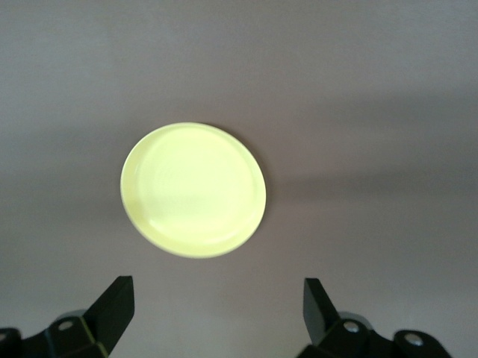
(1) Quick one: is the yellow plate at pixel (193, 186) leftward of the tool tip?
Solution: yep
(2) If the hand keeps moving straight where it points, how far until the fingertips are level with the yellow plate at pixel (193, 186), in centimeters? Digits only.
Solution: 21.4
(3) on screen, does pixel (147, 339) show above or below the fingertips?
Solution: below
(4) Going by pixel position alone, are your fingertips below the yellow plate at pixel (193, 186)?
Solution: yep
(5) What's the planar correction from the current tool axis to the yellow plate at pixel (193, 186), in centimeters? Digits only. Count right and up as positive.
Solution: -4.9, 2.8
